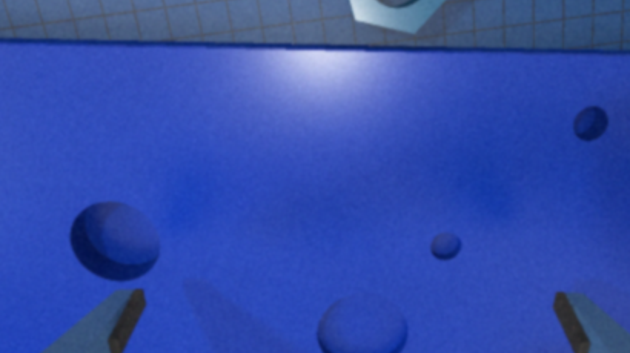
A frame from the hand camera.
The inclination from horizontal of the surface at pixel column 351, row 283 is 0 degrees.
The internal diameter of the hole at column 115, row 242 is 1 inch.
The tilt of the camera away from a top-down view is 18 degrees.
